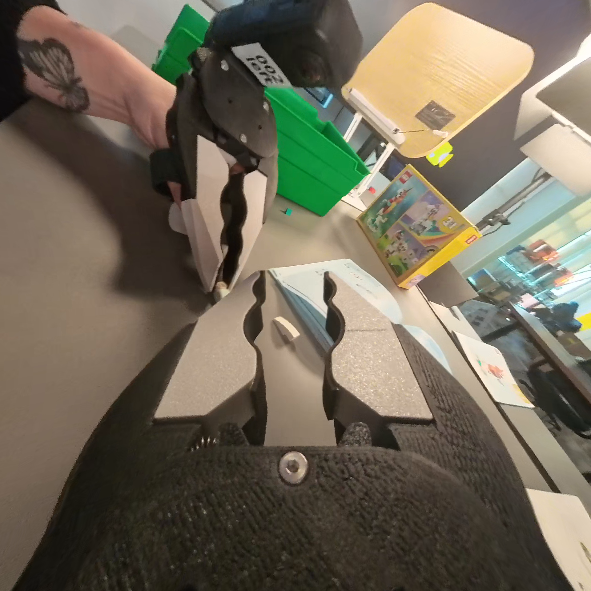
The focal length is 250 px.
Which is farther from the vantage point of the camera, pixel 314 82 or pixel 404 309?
pixel 404 309

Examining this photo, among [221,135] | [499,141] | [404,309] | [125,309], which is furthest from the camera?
[499,141]

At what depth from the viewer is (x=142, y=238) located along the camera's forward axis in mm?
187

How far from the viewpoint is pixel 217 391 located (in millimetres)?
69

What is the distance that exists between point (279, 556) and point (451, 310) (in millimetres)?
633

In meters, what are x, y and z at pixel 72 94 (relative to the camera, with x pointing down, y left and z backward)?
(-0.166, 0.184, -0.204)

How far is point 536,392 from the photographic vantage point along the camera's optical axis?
2103 millimetres

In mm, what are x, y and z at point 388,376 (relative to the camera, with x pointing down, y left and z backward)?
(24, -28, -74)

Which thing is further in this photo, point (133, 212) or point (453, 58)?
point (453, 58)

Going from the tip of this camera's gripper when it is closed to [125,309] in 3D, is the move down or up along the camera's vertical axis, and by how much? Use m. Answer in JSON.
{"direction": "down", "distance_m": 0.022}

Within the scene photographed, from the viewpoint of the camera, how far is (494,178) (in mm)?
1844

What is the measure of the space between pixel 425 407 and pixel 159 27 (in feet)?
9.656

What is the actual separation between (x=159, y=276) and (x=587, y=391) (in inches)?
91.49

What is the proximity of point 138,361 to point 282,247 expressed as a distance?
201 millimetres

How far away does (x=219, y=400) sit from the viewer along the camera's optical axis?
6.7 centimetres

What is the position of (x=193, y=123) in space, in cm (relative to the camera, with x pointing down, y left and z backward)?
(-10.8, 6.4, -15.6)

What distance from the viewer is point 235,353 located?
0.082 m

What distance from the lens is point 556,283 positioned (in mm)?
4991

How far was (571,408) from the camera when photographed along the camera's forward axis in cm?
196.6

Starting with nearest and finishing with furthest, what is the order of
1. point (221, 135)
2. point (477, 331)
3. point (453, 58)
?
point (221, 135) < point (453, 58) < point (477, 331)

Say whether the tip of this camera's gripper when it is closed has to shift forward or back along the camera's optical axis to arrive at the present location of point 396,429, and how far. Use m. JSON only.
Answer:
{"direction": "back", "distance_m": 0.093}

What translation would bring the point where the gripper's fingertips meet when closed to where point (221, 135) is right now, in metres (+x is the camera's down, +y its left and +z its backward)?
(-0.099, 0.052, -0.021)

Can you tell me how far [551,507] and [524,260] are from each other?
6.277 metres

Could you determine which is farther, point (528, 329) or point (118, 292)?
point (528, 329)

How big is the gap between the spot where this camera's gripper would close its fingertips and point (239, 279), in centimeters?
8.6

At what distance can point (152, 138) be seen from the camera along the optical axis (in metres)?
0.205
